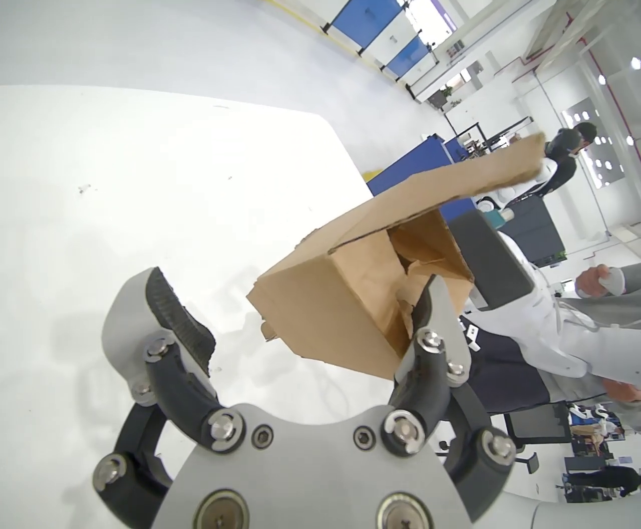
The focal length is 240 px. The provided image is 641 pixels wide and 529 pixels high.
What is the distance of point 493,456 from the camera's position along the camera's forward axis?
61mm

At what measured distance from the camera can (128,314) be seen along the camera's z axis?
0.080 meters

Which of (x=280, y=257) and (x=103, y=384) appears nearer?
(x=103, y=384)

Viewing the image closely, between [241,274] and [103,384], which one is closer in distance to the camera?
[103,384]

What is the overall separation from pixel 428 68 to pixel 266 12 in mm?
4504

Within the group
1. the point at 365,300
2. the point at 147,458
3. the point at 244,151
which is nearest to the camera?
the point at 147,458

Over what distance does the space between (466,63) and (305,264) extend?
7175mm

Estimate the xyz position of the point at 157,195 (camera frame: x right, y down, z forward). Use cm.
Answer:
(-17.7, -8.6, 26.9)

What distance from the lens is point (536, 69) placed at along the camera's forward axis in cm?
455.8

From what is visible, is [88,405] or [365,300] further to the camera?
[88,405]

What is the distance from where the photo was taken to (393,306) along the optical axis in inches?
4.54

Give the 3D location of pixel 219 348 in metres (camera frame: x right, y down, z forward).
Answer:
(-0.099, 0.085, 0.256)

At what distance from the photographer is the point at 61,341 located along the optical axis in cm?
17.5

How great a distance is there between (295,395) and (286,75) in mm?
2592

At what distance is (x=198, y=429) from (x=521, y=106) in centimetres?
766.3

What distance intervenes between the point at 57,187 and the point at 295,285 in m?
0.254

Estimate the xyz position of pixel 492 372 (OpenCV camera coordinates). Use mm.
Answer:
(576, 327, 737)

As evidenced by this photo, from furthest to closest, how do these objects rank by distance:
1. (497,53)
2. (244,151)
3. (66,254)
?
(497,53), (244,151), (66,254)

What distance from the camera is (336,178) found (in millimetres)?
571

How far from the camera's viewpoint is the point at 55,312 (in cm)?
17.8

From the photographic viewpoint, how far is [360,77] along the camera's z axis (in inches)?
143.86

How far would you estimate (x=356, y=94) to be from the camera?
3.224m

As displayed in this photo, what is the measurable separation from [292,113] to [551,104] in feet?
23.889
